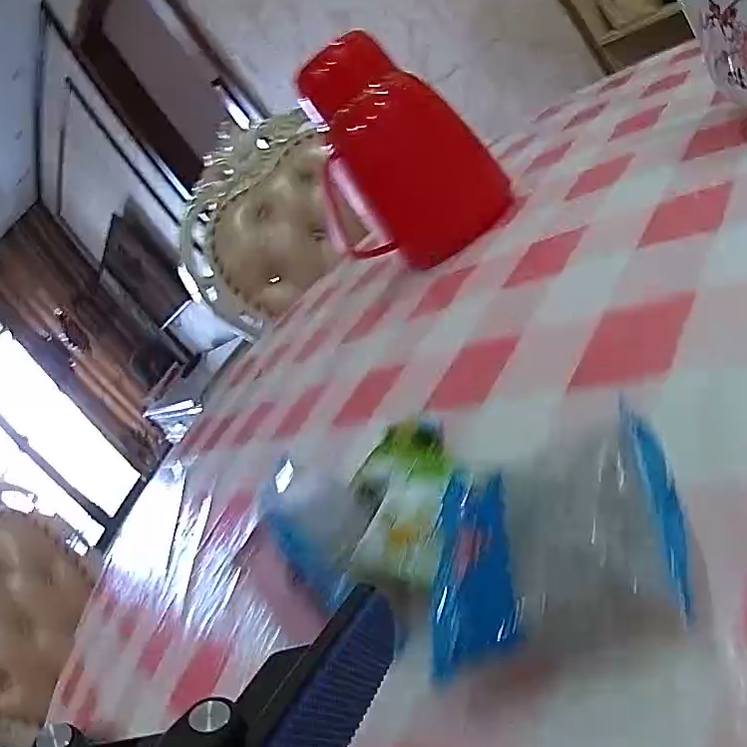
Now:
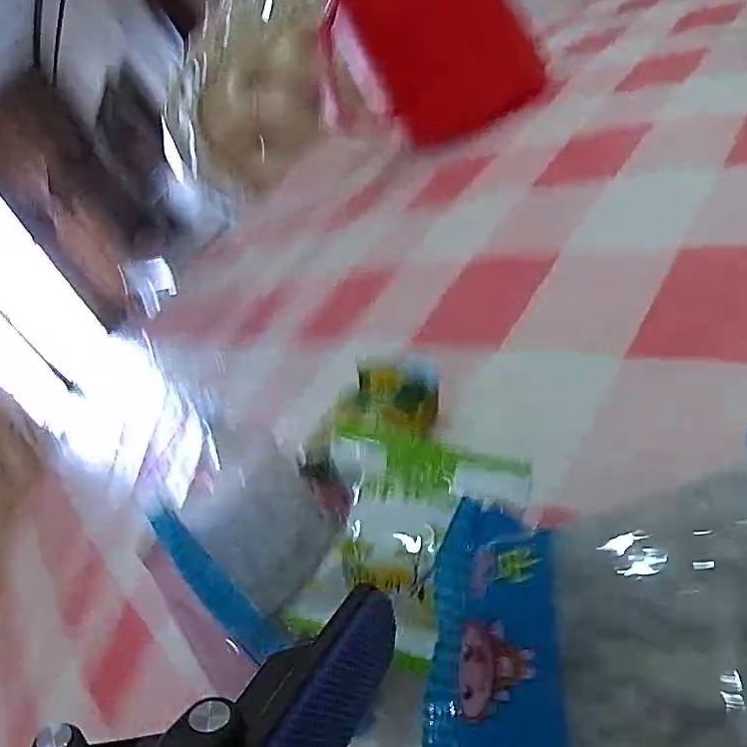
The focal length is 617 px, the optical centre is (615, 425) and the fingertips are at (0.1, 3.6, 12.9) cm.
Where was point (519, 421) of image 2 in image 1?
[497, 447]
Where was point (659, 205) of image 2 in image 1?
[592, 284]
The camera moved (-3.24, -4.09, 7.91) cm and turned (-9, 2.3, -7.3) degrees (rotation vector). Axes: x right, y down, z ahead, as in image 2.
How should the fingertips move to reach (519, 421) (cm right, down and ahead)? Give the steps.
In image 1: (497, 447)
Lens distortion: small
Corrected for the turn = (497, 447) rotated by (9, -2.3, 7.3) degrees = (474, 333)
Shift in y = 333 - 421 = -88 px
Pixels from centre = 333 - 425 = -92 px
Depth = (focal length * move down - pixels from centre * move ahead) / shift = (617 * (-4.09) - (-92) * 7.91) / (-88) = (-2523.53 - (-727.72)) / (-88) = -1795.81 / (-88) = 20.4 cm
Right of the camera = (x - centre x) * depth / focal length = (519 - 615) * 20.4 / 617 = -3.2 cm
Down from the camera = (y - centre y) * depth / focal length = (421 - 425) * 20.4 / 617 = -0.1 cm
From the fingertips = (right, down, depth) - fingertips = (-3.2, -0.1, 20.4) - (0.1, 3.6, 12.9) = (-3.3, -3.7, 7.5) cm
Between the fingers? no
